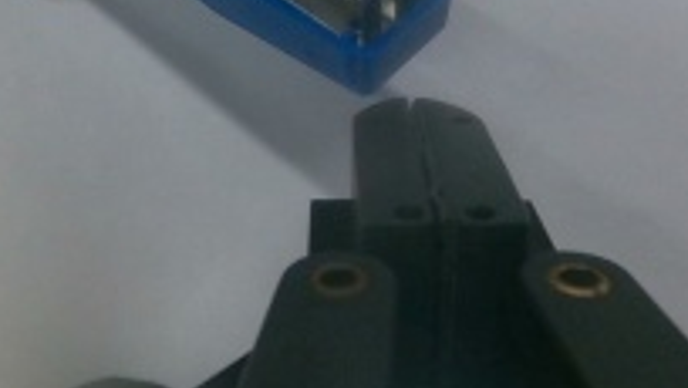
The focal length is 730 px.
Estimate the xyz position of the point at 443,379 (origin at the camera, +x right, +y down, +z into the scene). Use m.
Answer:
(0.011, 0.021, 0.085)

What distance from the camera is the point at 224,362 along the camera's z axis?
0.413ft

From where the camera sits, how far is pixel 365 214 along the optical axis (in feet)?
0.269

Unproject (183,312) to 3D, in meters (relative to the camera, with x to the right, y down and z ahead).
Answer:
(-0.028, 0.020, 0.130)

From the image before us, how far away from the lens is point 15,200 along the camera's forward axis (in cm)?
14.0

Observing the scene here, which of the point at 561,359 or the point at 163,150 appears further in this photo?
the point at 163,150

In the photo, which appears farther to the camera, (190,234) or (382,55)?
(190,234)

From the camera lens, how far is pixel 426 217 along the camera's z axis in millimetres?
81

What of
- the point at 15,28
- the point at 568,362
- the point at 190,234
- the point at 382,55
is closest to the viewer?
the point at 568,362

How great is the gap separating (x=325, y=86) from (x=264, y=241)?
0.119 feet

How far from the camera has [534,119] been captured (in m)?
0.147

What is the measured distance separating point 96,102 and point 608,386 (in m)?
0.121

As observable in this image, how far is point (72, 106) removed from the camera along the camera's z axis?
15.0 cm

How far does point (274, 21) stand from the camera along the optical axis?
4.87 inches

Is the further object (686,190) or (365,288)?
(686,190)

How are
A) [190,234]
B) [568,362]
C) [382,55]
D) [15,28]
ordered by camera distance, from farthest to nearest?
[15,28] → [190,234] → [382,55] → [568,362]

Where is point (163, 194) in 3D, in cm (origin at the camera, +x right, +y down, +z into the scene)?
(-3.4, 0.0, 14.0)

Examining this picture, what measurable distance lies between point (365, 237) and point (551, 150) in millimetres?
75

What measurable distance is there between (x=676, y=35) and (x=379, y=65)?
8.0cm

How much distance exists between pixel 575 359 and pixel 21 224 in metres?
0.110

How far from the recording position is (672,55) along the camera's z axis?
154 millimetres

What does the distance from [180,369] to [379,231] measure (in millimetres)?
60

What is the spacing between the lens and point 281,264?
0.134m
